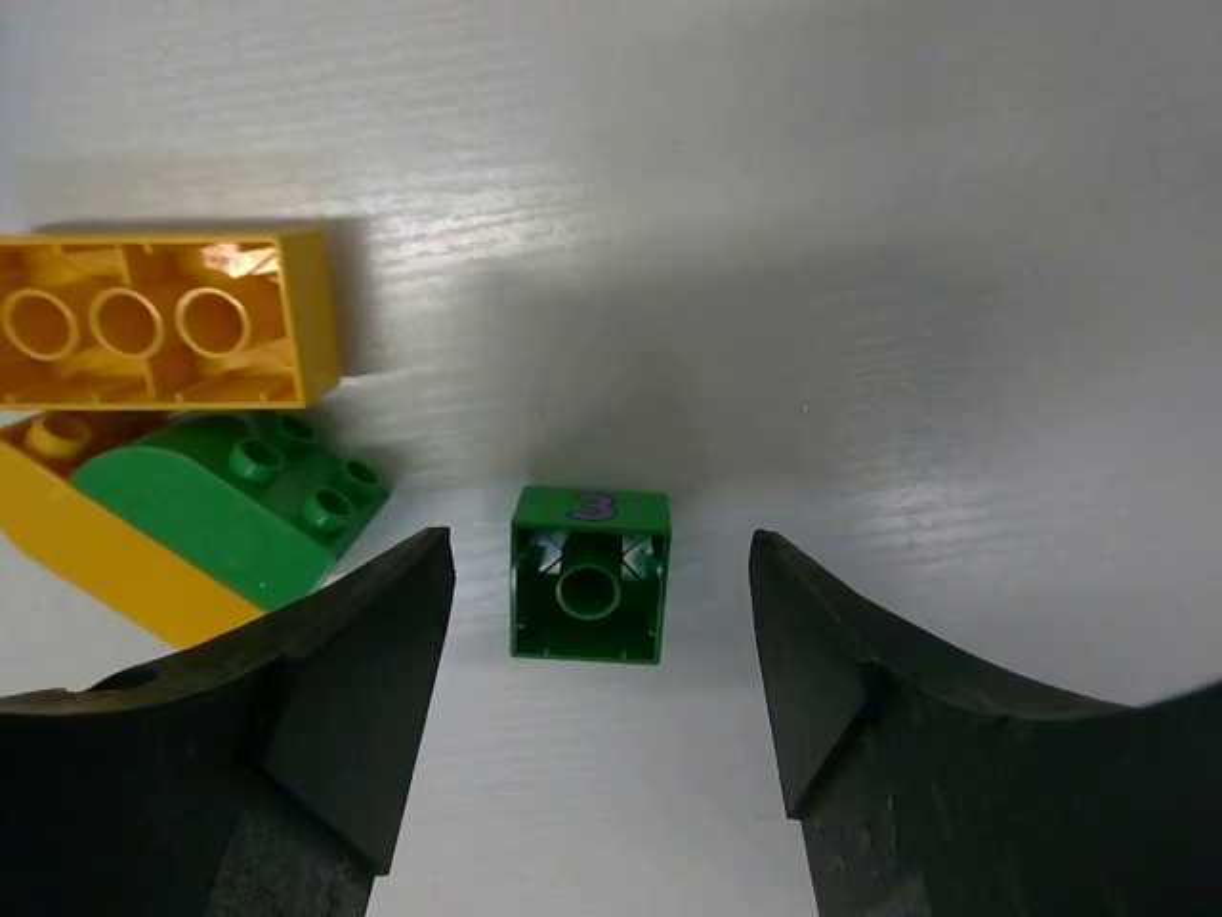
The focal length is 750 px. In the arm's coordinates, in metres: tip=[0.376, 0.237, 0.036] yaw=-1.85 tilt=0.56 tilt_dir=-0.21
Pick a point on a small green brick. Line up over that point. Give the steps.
Small green brick: pixel (589, 572)
Spot straight below the gripper: (598, 549)
Gap right in the picture ≈ -0.002 m
Gap up in the picture ≈ -0.007 m
Picture right, in the arm's axes = (cos(yaw), sin(yaw)) = (cos(-1.85), sin(-1.85)) = (-0.276, -0.961)
Picture up, in the arm's axes = (-sin(yaw), cos(yaw)) = (0.961, -0.276)
Move = gap right × picture right + gap up × picture up = -0.002 × (-0.276, -0.961) + (-0.007) × (0.961, -0.276) = (-0.006, 0.004) m
New position = tip + move = (0.376, 0.237) + (-0.006, 0.004) = (0.370, 0.241) m
Distance to move = √((-0.006)² + 0.004²) = 0.007 m
Lined up before moving (within 0.02 m)? 0.007 < 0.02, so yes
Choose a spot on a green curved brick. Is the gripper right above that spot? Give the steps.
Green curved brick: pixel (218, 509)
Spot straight below the gripper: (598, 549)
Gap right in the picture ≈ -0.069 m
Gap up in the picture ≈ 0.011 m
Picture right, in the arm's axes = (cos(yaw), sin(yaw)) = (cos(-1.85), sin(-1.85)) = (-0.276, -0.961)
Picture up, in the arm's axes = (-sin(yaw), cos(yaw)) = (0.961, -0.276)
Move = gap right × picture right + gap up × picture up = -0.069 × (-0.276, -0.961) + 0.011 × (0.961, -0.276) = (0.030, 0.063) m
New position = tip + move = (0.376, 0.237) + (0.030, 0.063) = (0.406, 0.300) m
Distance to move = √(0.030² + 0.063²) = 0.070 m
Lined up (within 0.02 m)? 0.070 ≥ 0.02, so no
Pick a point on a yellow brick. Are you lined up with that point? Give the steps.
Yellow brick: pixel (161, 323)
Spot straight below the gripper: (598, 549)
Gap right in the picture ≈ -0.078 m
Gap up in the picture ≈ 0.044 m
Picture right, in the arm's axes = (cos(yaw), sin(yaw)) = (cos(-1.85), sin(-1.85)) = (-0.276, -0.961)
Picture up, in the arm's axes = (-sin(yaw), cos(yaw)) = (0.961, -0.276)
Move = gap right × picture right + gap up × picture up = -0.078 × (-0.276, -0.961) + 0.044 × (0.961, -0.276) = (0.064, 0.063) m
New position = tip + move = (0.376, 0.237) + (0.064, 0.063) = (0.440, 0.300) m
Distance to move = √(0.064² + 0.063²) = 0.090 m
Lined up (within 0.02 m)? 0.090 ≥ 0.02, so no
